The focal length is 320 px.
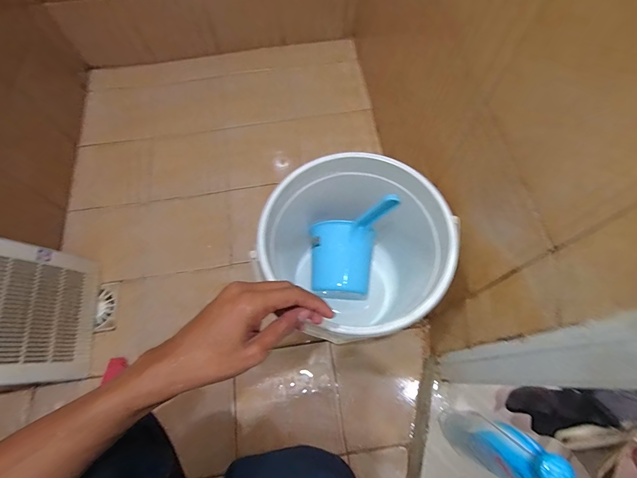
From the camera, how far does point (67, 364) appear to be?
61.1cm

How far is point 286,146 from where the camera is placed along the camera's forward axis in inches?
34.44

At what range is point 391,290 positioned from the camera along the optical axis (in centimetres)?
71.2

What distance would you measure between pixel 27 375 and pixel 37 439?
0.42 meters

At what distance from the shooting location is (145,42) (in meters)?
1.05

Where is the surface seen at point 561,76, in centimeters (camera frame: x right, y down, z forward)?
(22.2, -14.8, 29.0)

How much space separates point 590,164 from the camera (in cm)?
27.3

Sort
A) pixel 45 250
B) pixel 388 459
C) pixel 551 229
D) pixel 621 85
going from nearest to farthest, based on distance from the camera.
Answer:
1. pixel 621 85
2. pixel 551 229
3. pixel 388 459
4. pixel 45 250

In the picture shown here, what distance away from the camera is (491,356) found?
409 millimetres

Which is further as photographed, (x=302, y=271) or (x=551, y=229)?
(x=302, y=271)

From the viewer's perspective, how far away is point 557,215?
318 millimetres

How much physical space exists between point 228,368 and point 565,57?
403 millimetres

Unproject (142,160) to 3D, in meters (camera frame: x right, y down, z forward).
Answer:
(-0.464, -0.207, 0.839)

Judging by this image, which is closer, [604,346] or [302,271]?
[604,346]

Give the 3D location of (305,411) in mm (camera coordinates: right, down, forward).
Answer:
(-26, 335, 618)

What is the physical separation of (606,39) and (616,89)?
0.04 metres

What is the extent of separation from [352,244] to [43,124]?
0.85 meters

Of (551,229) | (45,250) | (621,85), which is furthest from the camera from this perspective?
(45,250)

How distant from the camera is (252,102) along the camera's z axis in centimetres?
95.8

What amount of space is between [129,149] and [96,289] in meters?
0.37

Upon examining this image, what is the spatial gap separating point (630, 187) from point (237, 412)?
25.88 inches

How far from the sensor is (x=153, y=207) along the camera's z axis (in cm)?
84.8

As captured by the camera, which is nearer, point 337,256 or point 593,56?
point 593,56
